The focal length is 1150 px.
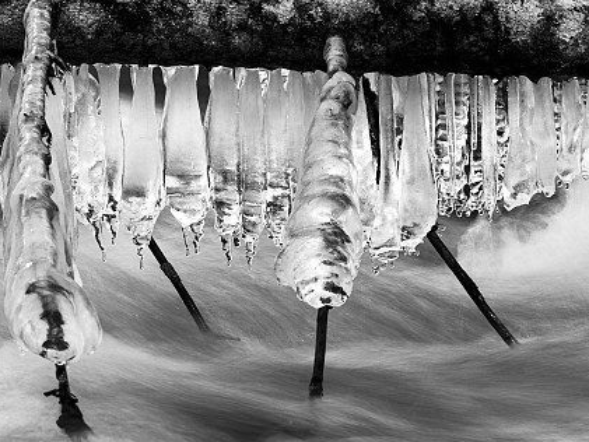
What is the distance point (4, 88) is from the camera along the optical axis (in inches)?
119

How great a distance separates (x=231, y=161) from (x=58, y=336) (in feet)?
3.83

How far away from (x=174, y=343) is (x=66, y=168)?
3.74m

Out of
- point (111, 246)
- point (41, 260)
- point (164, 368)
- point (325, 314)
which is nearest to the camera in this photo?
point (41, 260)

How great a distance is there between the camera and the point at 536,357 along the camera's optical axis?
6294mm

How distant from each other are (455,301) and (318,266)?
199 inches

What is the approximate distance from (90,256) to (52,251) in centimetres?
495

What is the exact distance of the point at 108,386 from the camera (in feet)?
17.1

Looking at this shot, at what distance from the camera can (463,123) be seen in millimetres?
2759

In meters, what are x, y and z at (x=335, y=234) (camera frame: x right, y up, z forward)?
(0.07, -0.02, 1.87)

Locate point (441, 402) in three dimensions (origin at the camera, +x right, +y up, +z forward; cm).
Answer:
(70, -87, 548)

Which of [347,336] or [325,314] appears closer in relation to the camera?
[325,314]

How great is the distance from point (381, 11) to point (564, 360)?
4.22 m

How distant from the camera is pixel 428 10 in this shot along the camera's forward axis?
2429 millimetres

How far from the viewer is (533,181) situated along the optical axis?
2.94m

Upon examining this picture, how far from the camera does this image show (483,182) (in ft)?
9.61

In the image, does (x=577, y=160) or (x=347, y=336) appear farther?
(x=347, y=336)

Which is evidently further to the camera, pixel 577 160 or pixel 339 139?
pixel 577 160

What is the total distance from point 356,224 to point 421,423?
3.39 m

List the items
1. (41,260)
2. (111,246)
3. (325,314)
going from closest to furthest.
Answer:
1. (41,260)
2. (325,314)
3. (111,246)

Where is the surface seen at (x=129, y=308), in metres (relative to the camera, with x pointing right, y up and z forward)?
(-0.90, -0.48, 6.36)

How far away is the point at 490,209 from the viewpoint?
9.91 feet

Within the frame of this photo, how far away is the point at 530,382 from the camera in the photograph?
232 inches
